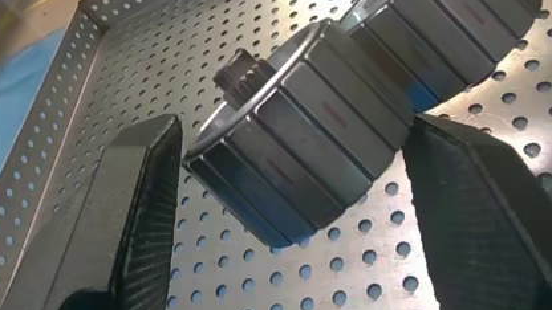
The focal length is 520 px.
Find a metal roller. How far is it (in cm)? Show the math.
Position in the image: (309, 125)
Opposite edges: (223, 201), (366, 57)
Size in the image = √((366 − 223)² + (201 − 57)²) = 203 px
True size ≈ 3.4 cm
Distance from the camera = focal length × true size ÷ size in the image = 520 × 3.4 ÷ 203 = 8.7 cm
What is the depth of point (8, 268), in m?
0.337
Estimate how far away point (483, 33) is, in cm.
8.8
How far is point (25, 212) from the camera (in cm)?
36.7
